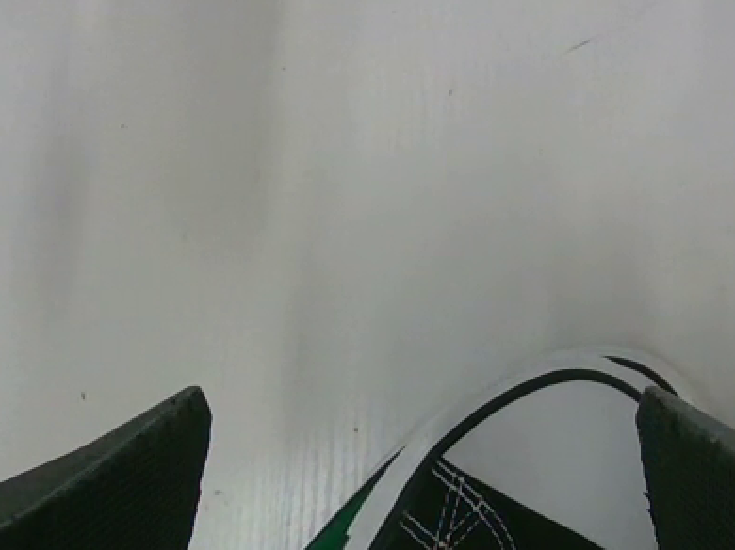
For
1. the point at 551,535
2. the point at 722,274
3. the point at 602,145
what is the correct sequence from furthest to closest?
the point at 602,145, the point at 722,274, the point at 551,535

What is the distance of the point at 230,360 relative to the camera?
33.8 cm

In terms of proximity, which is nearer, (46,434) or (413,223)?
(413,223)

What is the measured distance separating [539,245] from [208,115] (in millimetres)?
179

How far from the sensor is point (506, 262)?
315 mm

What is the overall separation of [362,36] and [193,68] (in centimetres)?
9.0

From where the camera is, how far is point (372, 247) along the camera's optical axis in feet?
1.096

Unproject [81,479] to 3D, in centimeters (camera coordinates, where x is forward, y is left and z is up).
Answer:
(10.0, 3.8, -2.7)

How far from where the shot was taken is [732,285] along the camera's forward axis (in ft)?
0.938

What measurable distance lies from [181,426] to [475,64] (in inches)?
10.19

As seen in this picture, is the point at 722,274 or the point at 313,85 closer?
the point at 722,274

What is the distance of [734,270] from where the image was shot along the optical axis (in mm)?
287

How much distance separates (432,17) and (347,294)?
5.56 inches

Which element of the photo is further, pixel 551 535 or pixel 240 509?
pixel 240 509

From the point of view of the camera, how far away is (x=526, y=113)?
331mm

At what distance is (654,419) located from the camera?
5.20 inches

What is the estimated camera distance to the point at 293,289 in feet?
1.114

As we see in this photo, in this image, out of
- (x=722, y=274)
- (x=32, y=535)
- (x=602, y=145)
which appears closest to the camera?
(x=32, y=535)

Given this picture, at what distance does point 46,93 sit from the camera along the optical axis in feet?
1.344

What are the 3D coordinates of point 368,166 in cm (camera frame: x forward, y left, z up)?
(34.6, -0.1, 5.0)

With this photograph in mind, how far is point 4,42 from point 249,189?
18.2 cm

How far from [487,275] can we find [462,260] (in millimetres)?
13

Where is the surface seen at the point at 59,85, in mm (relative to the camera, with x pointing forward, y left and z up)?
(409, 163, 101)
